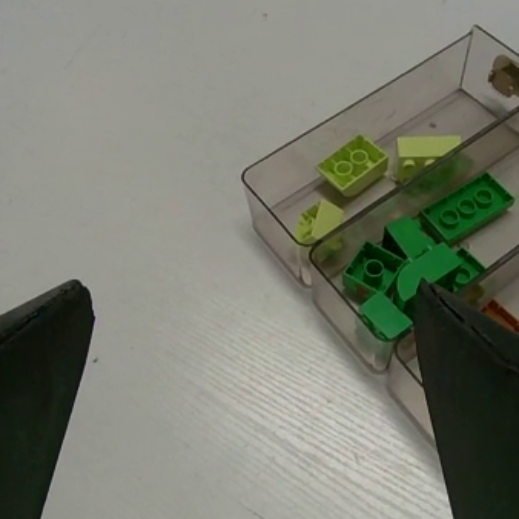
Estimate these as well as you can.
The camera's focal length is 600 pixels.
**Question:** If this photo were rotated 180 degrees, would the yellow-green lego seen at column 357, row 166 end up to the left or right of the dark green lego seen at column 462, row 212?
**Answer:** Right

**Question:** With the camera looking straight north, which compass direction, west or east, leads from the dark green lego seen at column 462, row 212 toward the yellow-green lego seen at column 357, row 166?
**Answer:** West

